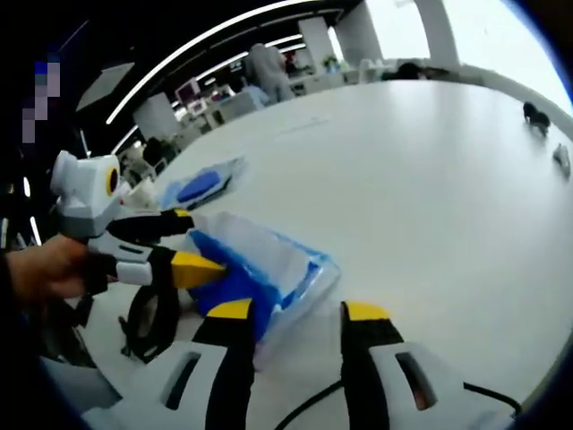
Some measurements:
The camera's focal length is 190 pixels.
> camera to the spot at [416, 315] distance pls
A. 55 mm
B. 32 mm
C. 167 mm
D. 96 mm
D
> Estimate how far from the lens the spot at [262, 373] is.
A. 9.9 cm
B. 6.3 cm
A
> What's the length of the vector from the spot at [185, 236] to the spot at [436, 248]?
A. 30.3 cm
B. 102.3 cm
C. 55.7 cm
A
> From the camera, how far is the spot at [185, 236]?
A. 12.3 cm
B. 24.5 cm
B
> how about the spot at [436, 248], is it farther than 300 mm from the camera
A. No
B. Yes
A
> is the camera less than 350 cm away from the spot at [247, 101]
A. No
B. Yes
B
